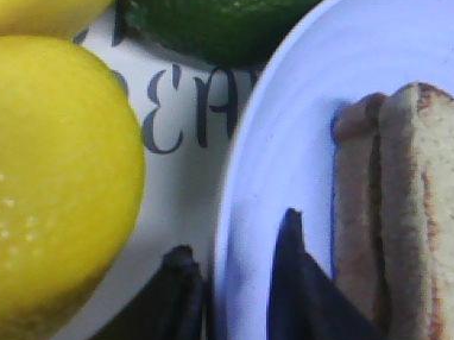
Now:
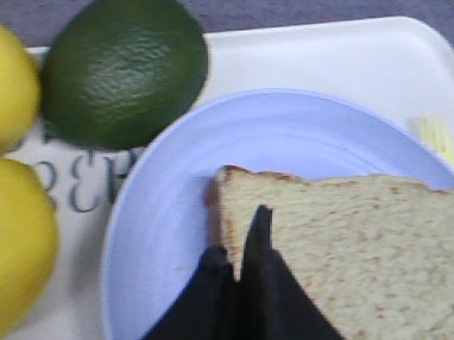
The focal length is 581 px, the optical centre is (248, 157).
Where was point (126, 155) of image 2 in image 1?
[224, 79]
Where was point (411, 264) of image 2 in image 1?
out of view
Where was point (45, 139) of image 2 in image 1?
[117, 37]
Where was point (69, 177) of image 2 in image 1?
[146, 99]
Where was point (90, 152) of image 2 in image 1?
[177, 68]
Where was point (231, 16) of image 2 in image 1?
out of view
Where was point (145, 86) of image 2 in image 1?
out of view
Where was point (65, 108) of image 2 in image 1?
out of view
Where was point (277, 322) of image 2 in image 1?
on the gripper
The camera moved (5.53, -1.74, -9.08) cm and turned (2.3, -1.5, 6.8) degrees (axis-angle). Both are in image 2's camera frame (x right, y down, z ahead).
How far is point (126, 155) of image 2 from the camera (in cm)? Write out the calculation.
Same point in image 1: (224, 79)
Lens distortion: small
Without the rotation = (224, 79) rotated by (-2.3, 1.5, -6.8) degrees = (232, 105)
Shift in x = 232 - 126 = 106 px
Pixels from centre = 232 - 248 = -16 px
Depth = (focal length * move right - pixels from centre * move ahead) / shift = (581 * 5.53 - (-16) * (-9.08)) / 106 = (3212.93 - 145.28) / 106 = 3067.65 / 106 = 28.9 cm
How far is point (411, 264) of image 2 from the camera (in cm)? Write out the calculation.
Same point in image 1: out of view, so can't triangulate
Estimated depth: about 25.2 cm
